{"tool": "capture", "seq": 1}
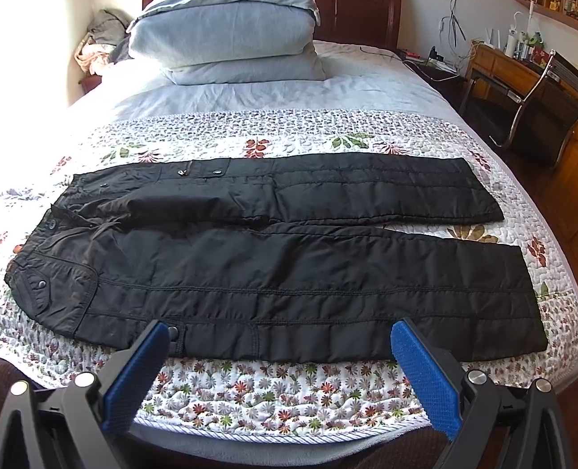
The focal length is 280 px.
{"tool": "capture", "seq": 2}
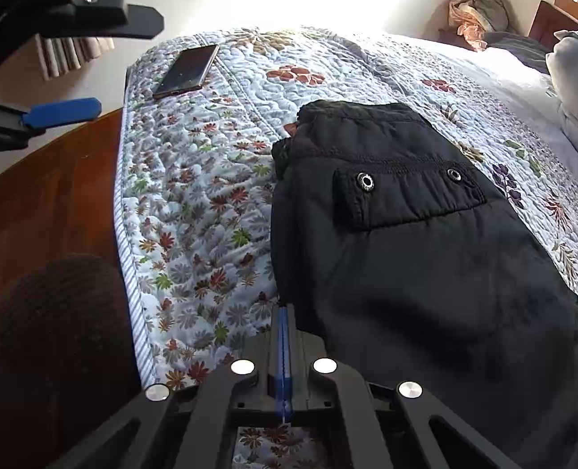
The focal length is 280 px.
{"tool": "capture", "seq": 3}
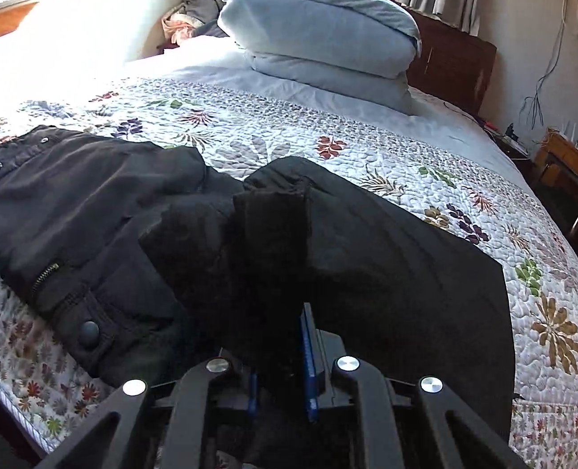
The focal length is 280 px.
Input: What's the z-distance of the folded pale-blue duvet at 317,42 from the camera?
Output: 0.757 m.
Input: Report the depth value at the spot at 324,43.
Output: 0.756 m.
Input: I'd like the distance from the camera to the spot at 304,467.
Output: 0.105 m.
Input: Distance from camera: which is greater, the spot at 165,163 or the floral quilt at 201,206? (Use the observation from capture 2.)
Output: The spot at 165,163.
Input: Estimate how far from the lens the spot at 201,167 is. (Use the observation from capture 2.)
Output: 0.221 m.
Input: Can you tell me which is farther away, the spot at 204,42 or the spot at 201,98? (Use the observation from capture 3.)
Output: The spot at 204,42.
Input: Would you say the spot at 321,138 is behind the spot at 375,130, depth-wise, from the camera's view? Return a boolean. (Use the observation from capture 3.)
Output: False
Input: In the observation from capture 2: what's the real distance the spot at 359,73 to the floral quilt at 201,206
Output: 0.362 m.
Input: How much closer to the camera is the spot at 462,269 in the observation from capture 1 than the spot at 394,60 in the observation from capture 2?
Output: 0.118 m.
